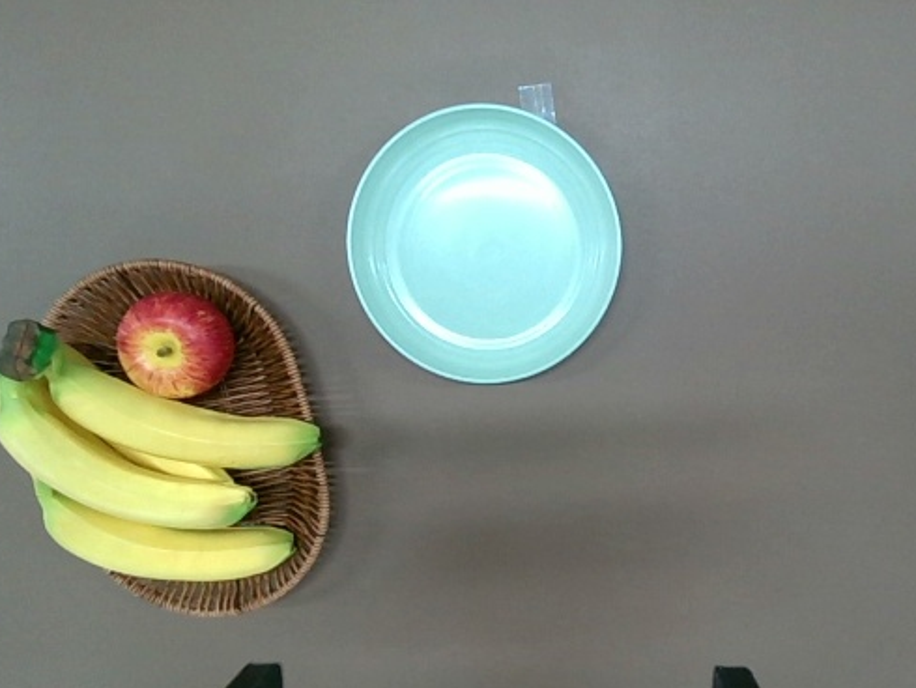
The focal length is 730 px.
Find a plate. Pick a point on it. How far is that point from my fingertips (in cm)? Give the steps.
Where the fingertips would meet: at (500, 682), depth ≈ 16.4 cm
Plate: at (486, 240), depth ≈ 53.6 cm
Forward = object depth − fingertip depth = 53.6 − 16.4 = 37.2 cm
Right of the fingertips ≈ -3.3 cm
Down from the fingertips ≈ -18.6 cm
Straight-line distance = √(forward² + right² + down²) = √(37.2² + (-3.3)² + (-18.6)²) = 41.7 cm
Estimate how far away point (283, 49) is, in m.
0.516
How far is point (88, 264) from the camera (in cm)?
54.7
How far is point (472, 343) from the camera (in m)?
0.548
